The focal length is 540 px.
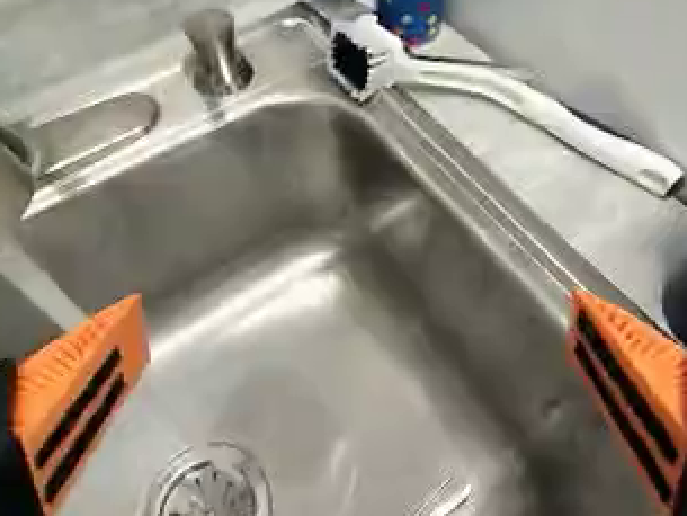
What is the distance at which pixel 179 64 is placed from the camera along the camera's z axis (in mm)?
480

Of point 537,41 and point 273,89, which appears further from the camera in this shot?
point 273,89

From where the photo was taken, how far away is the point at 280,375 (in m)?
0.560

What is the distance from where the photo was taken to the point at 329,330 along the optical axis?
0.571 m

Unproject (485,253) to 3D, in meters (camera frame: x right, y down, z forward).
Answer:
(0.100, -0.004, 0.381)

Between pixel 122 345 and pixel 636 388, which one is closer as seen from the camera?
pixel 636 388

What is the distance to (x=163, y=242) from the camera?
1.626 feet

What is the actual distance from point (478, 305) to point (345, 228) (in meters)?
0.178

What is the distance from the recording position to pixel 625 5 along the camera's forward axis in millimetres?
337

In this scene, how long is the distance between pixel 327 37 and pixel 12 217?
366 mm

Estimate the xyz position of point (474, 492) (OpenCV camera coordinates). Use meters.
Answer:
(0.112, 0.197, 0.491)

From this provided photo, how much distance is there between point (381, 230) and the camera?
1.693ft

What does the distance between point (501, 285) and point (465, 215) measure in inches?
2.17

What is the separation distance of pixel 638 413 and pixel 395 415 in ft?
1.324

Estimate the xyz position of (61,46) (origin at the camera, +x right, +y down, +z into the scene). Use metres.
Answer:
(-0.244, -0.183, 0.447)

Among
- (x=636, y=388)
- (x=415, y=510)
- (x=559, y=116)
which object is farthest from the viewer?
(x=415, y=510)

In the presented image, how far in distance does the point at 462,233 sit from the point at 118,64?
34.7cm

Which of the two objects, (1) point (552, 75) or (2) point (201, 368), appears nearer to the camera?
(1) point (552, 75)

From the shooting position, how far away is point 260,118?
459mm

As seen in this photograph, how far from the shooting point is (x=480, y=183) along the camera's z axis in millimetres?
401

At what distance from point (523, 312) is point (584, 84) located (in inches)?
7.26

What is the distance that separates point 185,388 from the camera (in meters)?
0.559

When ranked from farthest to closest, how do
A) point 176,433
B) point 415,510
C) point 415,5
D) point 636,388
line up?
point 176,433, point 415,510, point 415,5, point 636,388
